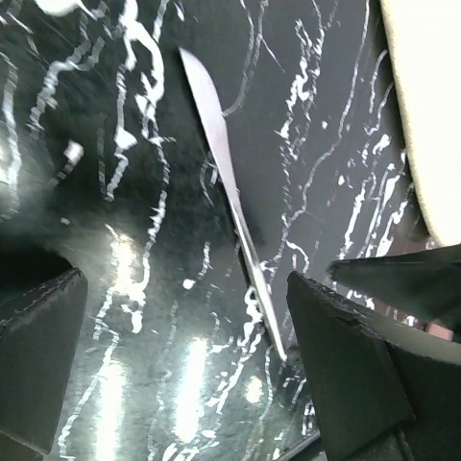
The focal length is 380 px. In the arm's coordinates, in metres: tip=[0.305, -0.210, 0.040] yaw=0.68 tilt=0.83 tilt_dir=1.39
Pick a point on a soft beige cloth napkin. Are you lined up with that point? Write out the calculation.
Soft beige cloth napkin: at (444, 40)
Where the gripper would land if lowered vertically: (146, 256)
Offset right in the image: about 0.261 m
Offset up in the image: about 0.110 m
Image right, in the arm's axes = (cos(yaw), sin(yaw)) = (cos(0.68), sin(0.68)) = (0.778, 0.629)
Image up, in the arm's axes = (-sin(yaw), cos(yaw)) = (-0.629, 0.778)
Move = offset right * image right + offset up * image up = 0.261 * (0.778, 0.629) + 0.110 * (-0.629, 0.778) = (0.134, 0.250) m
Goal = tip + move = (0.305, -0.210) + (0.134, 0.250) = (0.439, 0.040) m
Distance to move = sqrt(0.134^2 + 0.250^2) = 0.284 m
Lined up (within 0.02 m)? 0.284 >= 0.02, so no
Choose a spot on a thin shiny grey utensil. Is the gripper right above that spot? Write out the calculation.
Thin shiny grey utensil: at (200, 81)
Where the gripper would land if lowered vertically: (146, 256)
Offset right in the image: about 0.028 m
Offset up in the image: about 0.075 m
Image right, in the arm's axes = (cos(yaw), sin(yaw)) = (cos(0.68), sin(0.68)) = (0.778, 0.629)
Image up, in the arm's axes = (-sin(yaw), cos(yaw)) = (-0.629, 0.778)
Move = offset right * image right + offset up * image up = 0.028 * (0.778, 0.629) + 0.075 * (-0.629, 0.778) = (-0.025, 0.076) m
Goal = tip + move = (0.305, -0.210) + (-0.025, 0.076) = (0.280, -0.134) m
Distance to move = sqrt((-0.025)^2 + 0.076^2) = 0.080 m
Lined up (within 0.02 m)? 0.080 >= 0.02, so no
